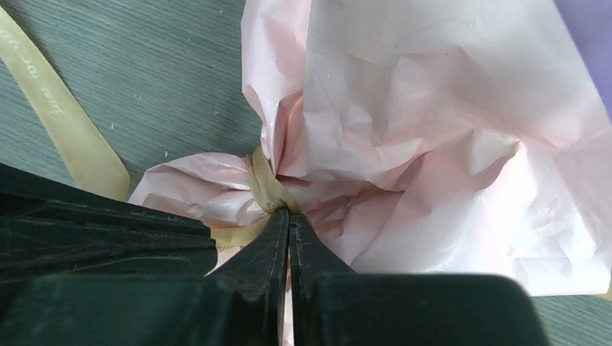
What is the depth value of pixel column 439, row 229, in cm?

11.2 cm

What is the depth value of pixel column 459, row 115, in cm?

11.3 cm

What is the depth value of pixel column 95, row 132, in cm?

19.2 cm

What is the depth value of pixel column 352, row 78, in cm?

11.0 cm

What is the depth value of pixel column 46, row 209, in cm?

8.5 cm

What is the depth value of pixel column 377, row 139, in cm?

12.0 cm

How much distance separates the camera from pixel column 348, row 164, in cm?

12.1 cm

